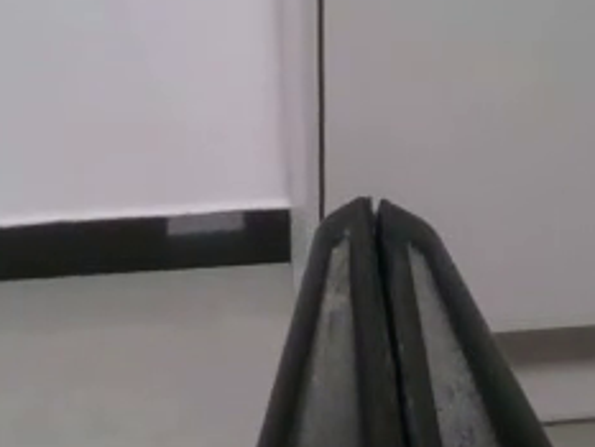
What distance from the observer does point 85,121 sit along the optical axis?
0.730 m

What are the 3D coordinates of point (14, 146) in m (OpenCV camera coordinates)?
(-0.248, -0.067, 0.736)

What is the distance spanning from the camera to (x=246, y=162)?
2.530ft

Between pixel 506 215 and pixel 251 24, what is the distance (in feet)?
0.910

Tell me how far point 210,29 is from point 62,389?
33.3 centimetres

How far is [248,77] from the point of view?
0.721 m

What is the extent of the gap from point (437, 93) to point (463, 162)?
54 mm

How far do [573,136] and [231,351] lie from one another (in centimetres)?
37.4

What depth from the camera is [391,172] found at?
1.693ft

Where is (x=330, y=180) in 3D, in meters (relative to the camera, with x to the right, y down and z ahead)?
(0.020, -0.026, 0.514)

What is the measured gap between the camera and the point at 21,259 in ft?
2.584

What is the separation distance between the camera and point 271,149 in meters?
0.765

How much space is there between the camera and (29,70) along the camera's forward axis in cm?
69.9

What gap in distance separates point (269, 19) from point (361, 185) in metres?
0.233

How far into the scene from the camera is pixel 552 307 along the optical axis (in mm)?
607

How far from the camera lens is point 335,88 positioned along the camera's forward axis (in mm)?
475

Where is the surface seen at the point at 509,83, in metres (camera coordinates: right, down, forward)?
(0.123, -0.082, 0.488)
